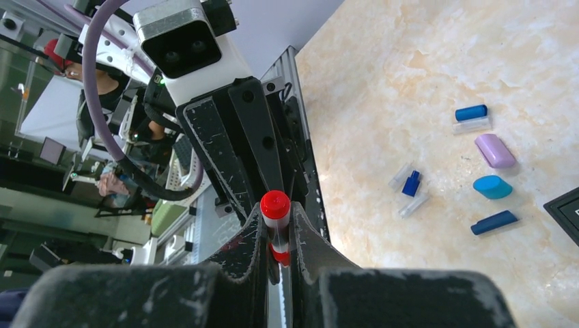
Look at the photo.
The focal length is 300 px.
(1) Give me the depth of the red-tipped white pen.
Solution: 12.2 cm
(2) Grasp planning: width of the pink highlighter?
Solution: 2.4 cm
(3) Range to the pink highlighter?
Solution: 30.7 cm
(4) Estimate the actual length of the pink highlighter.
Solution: 4.2 cm
